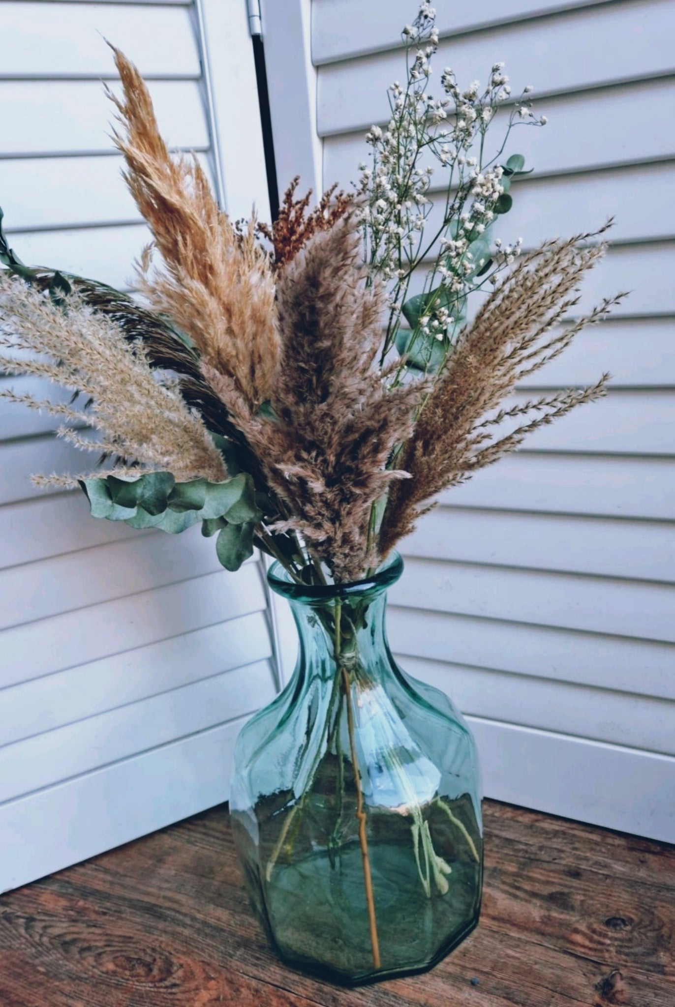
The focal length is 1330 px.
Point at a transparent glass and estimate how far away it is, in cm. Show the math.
Position in the image: (356, 800)
Edges: (335, 588), (375, 978)
Size in pixels = √((375 - 335)² + (978 - 588)²) = 392 px
Physical size ≈ 28.7 cm
Distance from the camera = focal length · physical size / size in pixels = 1330 · 28.7 / 392 = 97.4 cm
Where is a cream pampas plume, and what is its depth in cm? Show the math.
Position in the image: (199, 252)
Edges: (111, 46), (265, 400)
Size in pixels = √((265 - 111)² + (400 - 46)²) = 386 px
Physical size ≈ 24.7 cm
Distance from the camera = focal length · physical size / size in pixels = 1330 · 24.7 / 386 = 85.1 cm
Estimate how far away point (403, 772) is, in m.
0.949
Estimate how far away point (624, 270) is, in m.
1.009
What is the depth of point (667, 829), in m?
1.101
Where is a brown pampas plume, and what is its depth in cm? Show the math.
Position in the image: (328, 406)
Edges: (328, 231), (334, 578)
Size in pixels = √((334 - 328)² + (578 - 231)²) = 347 px
Physical size ≈ 21.1 cm
Distance from the camera = focal length · physical size / size in pixels = 1330 · 21.1 / 347 = 80.9 cm
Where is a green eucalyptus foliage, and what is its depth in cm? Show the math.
Position in the image: (182, 509)
Edges: (79, 485), (255, 522)
Size in pixels = √((255 - 79)² + (522 - 485)²) = 180 px
Physical size ≈ 11.7 cm
Distance from the camera = focal length · physical size / size in pixels = 1330 · 11.7 / 180 = 86.4 cm
